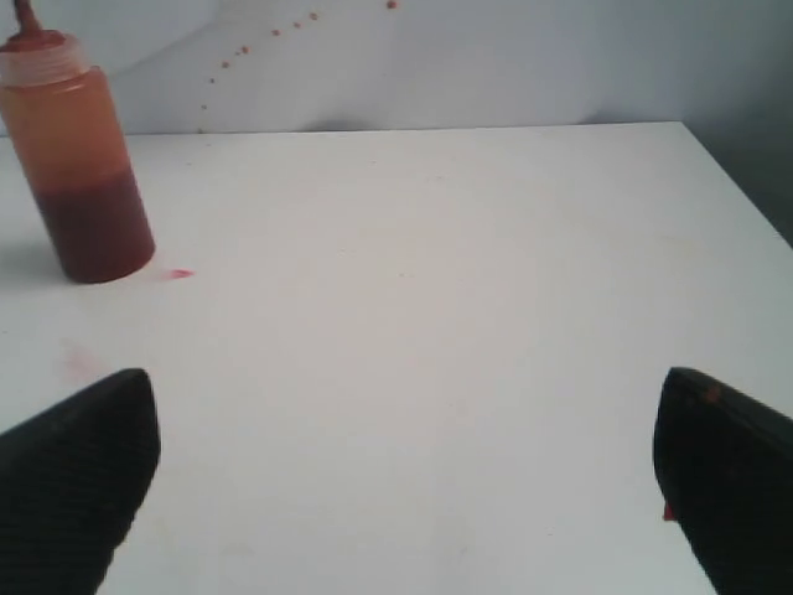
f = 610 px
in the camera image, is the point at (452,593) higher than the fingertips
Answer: No.
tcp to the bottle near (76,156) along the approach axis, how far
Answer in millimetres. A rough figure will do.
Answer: Looks like 322 mm.
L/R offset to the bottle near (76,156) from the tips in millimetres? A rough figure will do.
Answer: From here, 215 mm to the left.
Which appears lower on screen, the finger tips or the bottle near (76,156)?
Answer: The finger tips are lower in the image.
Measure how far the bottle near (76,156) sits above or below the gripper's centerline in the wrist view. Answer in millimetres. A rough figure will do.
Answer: Nudge it 1 mm up.
